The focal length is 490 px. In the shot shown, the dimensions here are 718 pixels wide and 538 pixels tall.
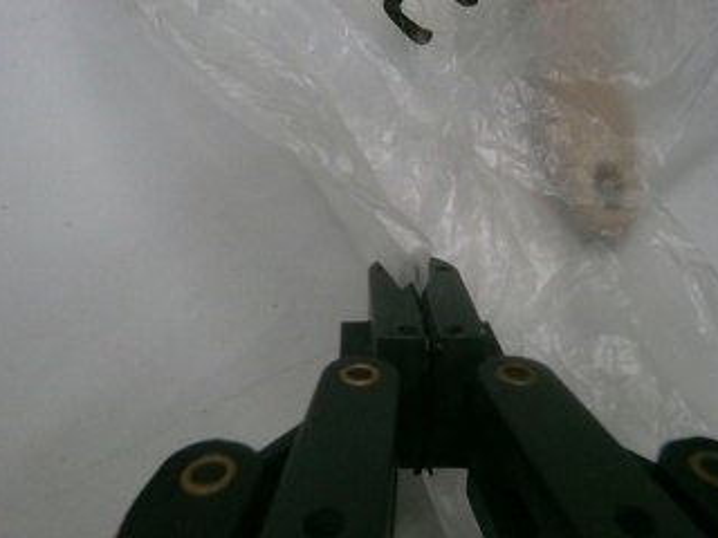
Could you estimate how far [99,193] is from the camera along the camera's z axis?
13.1 centimetres

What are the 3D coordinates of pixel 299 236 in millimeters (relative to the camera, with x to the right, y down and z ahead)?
(-15, -8, 125)

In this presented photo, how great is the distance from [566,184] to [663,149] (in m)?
0.040

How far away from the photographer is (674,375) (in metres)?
0.091

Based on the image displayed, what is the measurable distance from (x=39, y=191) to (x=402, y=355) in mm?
113

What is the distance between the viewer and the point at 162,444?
10.0cm

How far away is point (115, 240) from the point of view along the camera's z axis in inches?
4.88

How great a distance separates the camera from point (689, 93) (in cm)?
15.5

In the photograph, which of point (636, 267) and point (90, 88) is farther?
point (90, 88)

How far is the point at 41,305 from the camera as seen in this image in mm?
115

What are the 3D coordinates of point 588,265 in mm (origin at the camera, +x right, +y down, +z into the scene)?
(50, -1, 105)

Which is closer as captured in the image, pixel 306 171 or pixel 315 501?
pixel 315 501

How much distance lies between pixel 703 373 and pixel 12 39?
21.7cm

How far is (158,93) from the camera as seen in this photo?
15.0 centimetres

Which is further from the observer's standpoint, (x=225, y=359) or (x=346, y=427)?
(x=225, y=359)

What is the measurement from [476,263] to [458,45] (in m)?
0.092

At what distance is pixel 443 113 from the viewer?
138 millimetres

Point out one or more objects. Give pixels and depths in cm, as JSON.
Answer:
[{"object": "bag", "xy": [510, 144], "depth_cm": 13.2}]
